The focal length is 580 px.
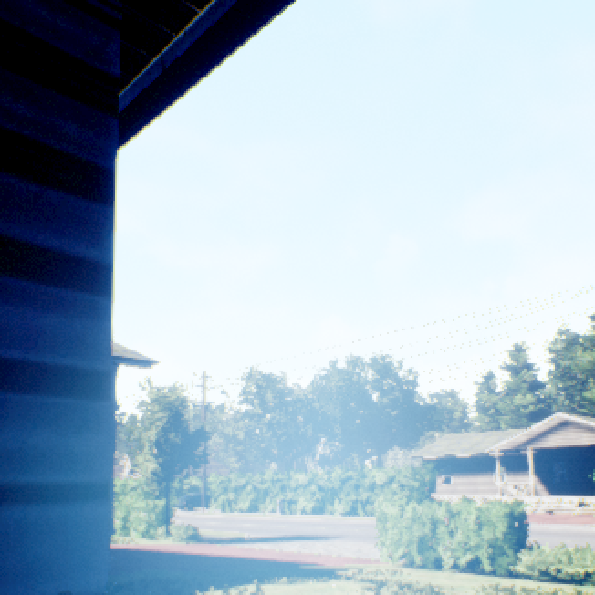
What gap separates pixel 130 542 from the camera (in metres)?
21.7

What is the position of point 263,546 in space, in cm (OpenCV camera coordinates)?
(-133, 959, 2124)

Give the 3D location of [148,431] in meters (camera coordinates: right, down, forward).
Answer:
(-6.23, 5.68, 24.12)

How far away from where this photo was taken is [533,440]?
3929 centimetres

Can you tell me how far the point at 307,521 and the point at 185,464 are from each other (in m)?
14.3

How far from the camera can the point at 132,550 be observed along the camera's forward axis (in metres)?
17.5

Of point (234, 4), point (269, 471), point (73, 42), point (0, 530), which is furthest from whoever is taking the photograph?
point (269, 471)

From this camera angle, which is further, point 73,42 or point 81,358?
point 73,42

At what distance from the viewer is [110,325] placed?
136cm

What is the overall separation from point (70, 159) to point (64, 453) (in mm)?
654

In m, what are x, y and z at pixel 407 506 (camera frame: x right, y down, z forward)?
(3.09, 5.86, 15.51)

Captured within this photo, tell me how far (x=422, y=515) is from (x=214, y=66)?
13775 millimetres

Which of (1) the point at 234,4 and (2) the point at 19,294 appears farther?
(1) the point at 234,4

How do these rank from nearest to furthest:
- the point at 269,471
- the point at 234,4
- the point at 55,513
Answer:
the point at 55,513
the point at 234,4
the point at 269,471

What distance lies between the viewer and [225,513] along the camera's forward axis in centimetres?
4469

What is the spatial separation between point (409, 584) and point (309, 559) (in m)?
8.53

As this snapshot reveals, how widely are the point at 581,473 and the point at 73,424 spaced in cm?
4702

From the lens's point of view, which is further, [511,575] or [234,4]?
[511,575]

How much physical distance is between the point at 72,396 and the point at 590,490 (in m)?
46.8

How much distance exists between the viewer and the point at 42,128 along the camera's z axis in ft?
4.52

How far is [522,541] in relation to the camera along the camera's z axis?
13644mm

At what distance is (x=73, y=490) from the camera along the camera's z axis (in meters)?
1.20

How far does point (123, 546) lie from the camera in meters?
19.2
